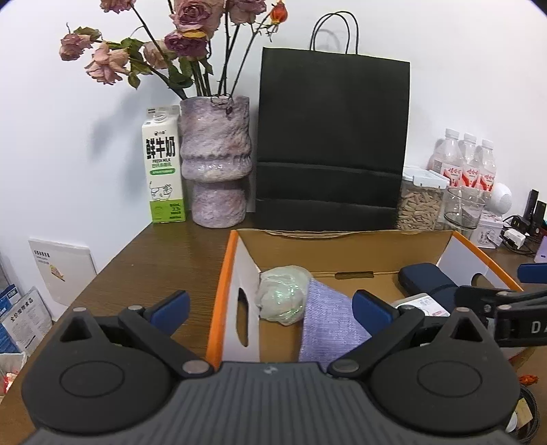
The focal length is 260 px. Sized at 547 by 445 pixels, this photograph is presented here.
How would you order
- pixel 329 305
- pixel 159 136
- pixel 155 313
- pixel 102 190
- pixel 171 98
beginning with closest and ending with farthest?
pixel 155 313 → pixel 329 305 → pixel 159 136 → pixel 171 98 → pixel 102 190

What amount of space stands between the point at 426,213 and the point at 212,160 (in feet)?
1.34

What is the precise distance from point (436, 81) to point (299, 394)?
0.63 meters

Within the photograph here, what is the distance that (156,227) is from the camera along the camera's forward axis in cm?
48.4

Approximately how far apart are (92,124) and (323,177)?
0.60m

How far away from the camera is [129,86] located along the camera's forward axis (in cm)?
47.4

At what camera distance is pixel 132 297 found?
291mm

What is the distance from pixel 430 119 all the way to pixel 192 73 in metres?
0.50

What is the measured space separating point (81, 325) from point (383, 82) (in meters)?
0.46

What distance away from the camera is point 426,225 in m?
0.44

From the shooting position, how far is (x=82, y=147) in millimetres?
543

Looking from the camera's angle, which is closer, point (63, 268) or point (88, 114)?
point (88, 114)

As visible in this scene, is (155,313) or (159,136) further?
(159,136)

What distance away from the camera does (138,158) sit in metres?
0.55

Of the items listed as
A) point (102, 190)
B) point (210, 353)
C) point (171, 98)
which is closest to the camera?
point (210, 353)

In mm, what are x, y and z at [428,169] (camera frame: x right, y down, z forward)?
(361, -137, 494)

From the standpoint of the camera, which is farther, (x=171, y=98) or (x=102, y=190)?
(x=102, y=190)

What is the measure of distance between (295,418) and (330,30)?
0.58 meters

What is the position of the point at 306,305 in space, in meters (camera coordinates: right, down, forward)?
(0.035, 0.074, 0.241)

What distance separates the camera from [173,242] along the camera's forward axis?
0.43 m

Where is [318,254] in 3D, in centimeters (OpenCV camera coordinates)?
(6.1, 3.3, 33.0)

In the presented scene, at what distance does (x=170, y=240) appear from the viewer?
1.417 ft

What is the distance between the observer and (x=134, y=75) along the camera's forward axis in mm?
311
